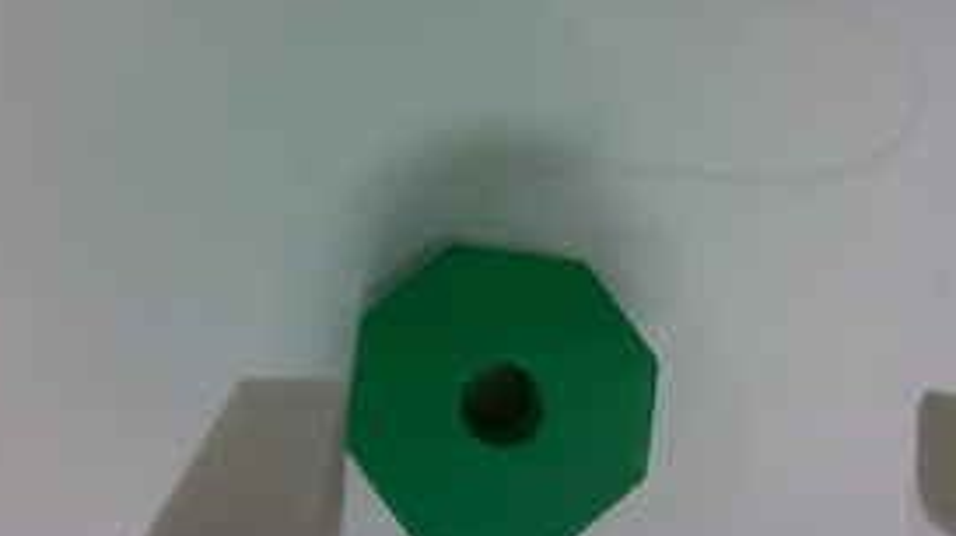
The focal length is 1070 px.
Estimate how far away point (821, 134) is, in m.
0.242
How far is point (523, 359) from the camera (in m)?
0.210
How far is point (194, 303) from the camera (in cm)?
23.7
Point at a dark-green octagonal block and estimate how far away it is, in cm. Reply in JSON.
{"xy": [506, 380], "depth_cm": 23.5}
